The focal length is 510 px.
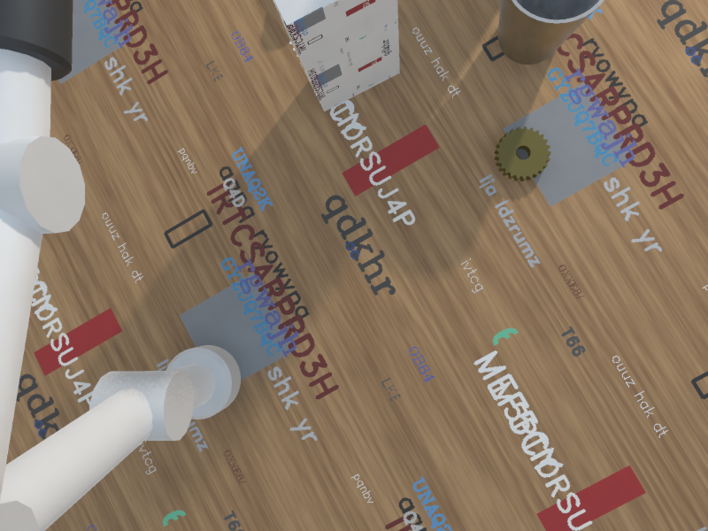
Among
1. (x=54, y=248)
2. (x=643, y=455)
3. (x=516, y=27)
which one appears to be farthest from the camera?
(x=54, y=248)

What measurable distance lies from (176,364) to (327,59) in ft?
1.046

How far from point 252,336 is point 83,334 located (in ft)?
0.613

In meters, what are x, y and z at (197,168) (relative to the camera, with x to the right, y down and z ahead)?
(-0.168, -0.104, 0.545)

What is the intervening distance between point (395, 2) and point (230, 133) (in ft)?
0.750

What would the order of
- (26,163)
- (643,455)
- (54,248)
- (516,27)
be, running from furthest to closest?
(54,248) → (643,455) → (516,27) → (26,163)

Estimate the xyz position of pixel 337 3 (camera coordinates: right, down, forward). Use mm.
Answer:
(-12, -189, 368)

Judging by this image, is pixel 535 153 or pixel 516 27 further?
pixel 535 153

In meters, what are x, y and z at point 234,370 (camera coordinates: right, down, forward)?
(-0.120, 0.105, 0.508)

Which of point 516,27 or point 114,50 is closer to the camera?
point 516,27

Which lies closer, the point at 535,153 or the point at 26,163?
the point at 26,163

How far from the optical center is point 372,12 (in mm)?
399

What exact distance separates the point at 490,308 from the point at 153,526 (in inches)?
16.24

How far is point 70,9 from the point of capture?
11.49 inches

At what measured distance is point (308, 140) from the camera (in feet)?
1.754

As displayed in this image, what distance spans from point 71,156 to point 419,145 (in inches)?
12.99

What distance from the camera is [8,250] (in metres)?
0.257

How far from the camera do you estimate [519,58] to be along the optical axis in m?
0.505

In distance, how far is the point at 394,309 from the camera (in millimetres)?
514

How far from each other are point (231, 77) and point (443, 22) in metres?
0.232

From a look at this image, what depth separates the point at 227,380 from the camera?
0.493m

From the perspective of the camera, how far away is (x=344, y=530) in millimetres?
506

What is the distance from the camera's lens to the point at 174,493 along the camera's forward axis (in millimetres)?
526
